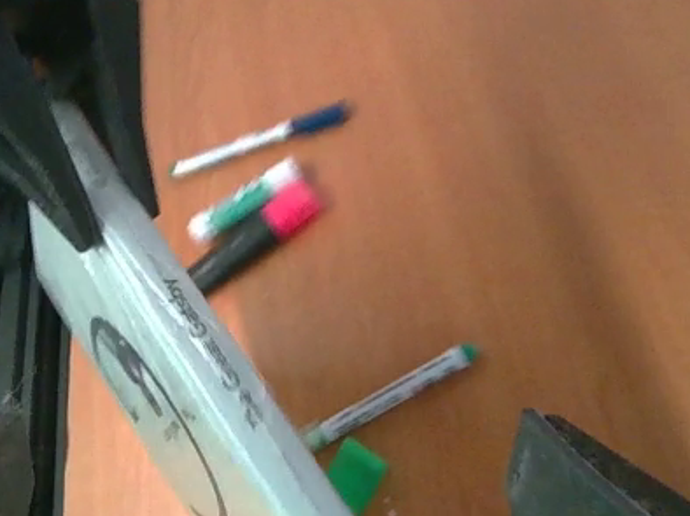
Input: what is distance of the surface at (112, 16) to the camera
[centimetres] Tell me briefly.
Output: Measured from the camera, the surface at (112, 16) is 21.1 centimetres away.
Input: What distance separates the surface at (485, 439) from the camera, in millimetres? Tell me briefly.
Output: The z-distance from the camera to the surface at (485, 439) is 360 millimetres.
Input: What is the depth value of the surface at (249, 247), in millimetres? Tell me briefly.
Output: Relative to the camera, the surface at (249, 247) sits at a depth of 443 millimetres.
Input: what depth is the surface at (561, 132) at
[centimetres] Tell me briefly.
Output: In camera coordinates, the surface at (561, 132) has a depth of 41.8 centimetres.
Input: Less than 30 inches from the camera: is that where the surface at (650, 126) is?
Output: Yes.
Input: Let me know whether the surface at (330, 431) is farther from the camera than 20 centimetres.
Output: Yes.
